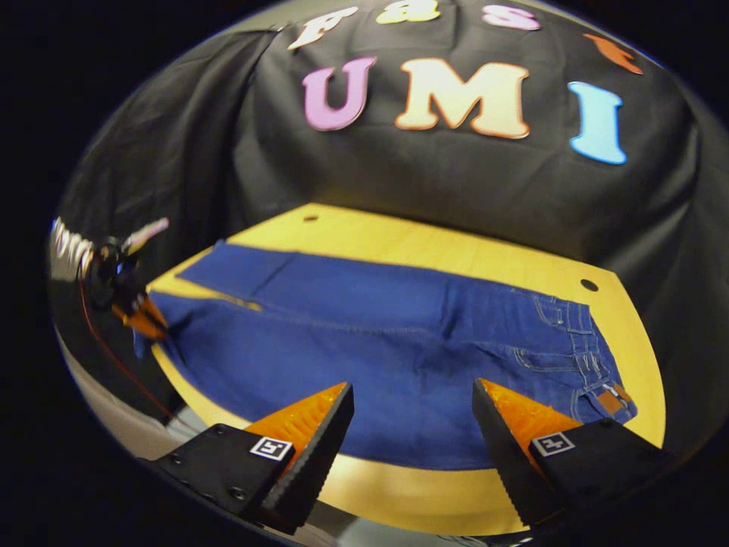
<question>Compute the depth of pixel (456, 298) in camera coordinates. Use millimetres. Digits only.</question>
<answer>385</answer>
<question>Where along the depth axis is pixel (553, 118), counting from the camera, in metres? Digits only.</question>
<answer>0.323</answer>
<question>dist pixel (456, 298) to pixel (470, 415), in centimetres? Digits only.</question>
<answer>22.3</answer>
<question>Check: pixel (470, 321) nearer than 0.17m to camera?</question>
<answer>no</answer>
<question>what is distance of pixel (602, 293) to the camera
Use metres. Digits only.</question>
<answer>0.348</answer>
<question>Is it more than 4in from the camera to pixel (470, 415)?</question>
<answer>yes</answer>
